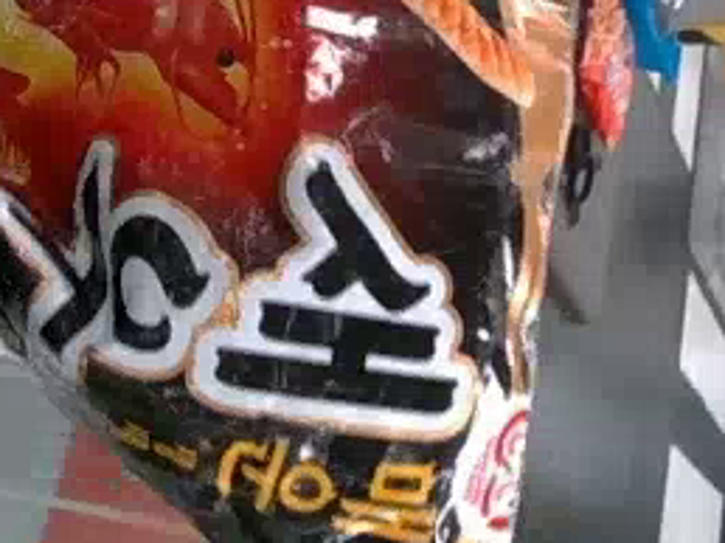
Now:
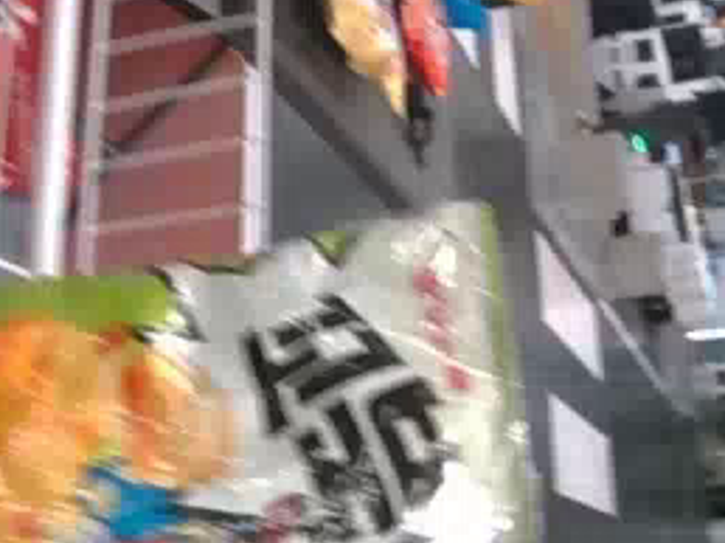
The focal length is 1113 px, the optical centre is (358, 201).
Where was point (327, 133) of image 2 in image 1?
hidden
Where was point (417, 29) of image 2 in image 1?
[598, 67]
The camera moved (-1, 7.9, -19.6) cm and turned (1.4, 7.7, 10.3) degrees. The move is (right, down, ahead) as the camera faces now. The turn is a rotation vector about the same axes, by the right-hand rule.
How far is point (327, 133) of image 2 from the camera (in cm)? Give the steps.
Match in image 1: hidden, so can't triangulate
Depth ≈ 134.5 cm
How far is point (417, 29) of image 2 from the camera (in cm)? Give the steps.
Match in image 1: (598, 67)
Lens distortion: small
With the camera's turn undone = (598, 67) rotated by (-1.4, -7.7, -10.3) degrees = (421, 70)
Parallax in y = 70 − 29 = 41 px
Pixels from centre = 70 − 201 = -131 px
Depth = (focal length × move down − pixels from centre × move ahead) ÷ parallax = (1113 × 7.9 − (-131) × (-19.6)) ÷ 41 = (8792.7 − 2567.6) ÷ 41 = 6225.1 ÷ 41 = 151.8 cm
